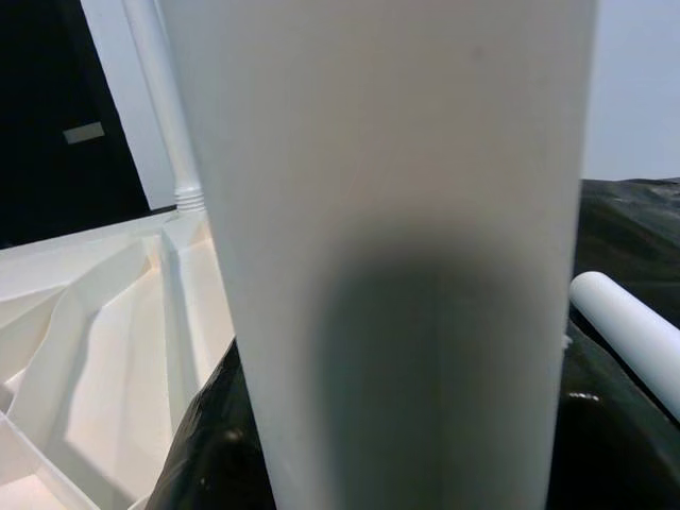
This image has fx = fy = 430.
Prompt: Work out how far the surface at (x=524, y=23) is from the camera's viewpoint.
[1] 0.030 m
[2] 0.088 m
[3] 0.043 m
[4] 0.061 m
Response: [3] 0.043 m

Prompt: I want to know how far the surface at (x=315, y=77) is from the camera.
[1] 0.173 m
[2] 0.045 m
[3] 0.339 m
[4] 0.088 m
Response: [2] 0.045 m

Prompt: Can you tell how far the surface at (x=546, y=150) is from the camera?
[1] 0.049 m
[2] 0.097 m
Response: [1] 0.049 m

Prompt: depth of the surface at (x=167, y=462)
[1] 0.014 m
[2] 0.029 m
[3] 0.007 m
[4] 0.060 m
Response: [4] 0.060 m

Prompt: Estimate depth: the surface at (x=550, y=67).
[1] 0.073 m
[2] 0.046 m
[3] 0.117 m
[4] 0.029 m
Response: [2] 0.046 m

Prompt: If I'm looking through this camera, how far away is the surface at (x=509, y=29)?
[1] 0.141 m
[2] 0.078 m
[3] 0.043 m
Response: [3] 0.043 m

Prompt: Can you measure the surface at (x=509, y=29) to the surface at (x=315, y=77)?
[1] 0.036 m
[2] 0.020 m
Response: [2] 0.020 m

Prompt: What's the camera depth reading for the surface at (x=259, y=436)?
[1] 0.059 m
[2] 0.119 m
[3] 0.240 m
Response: [1] 0.059 m

